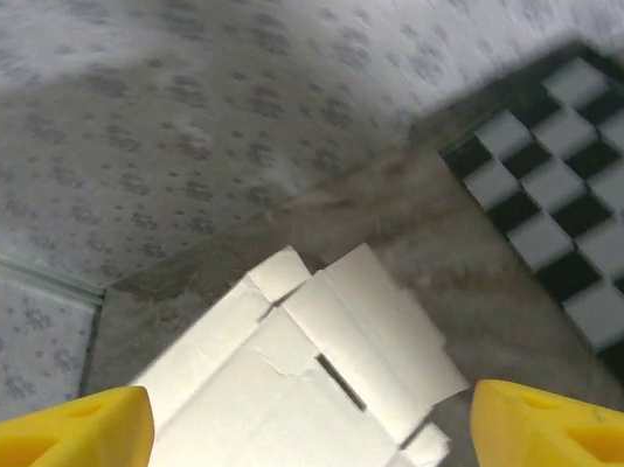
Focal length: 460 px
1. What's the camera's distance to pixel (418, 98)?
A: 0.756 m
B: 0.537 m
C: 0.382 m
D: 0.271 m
B
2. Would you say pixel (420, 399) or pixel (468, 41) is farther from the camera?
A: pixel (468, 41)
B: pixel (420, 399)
A
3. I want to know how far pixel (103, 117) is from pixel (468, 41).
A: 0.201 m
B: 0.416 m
B
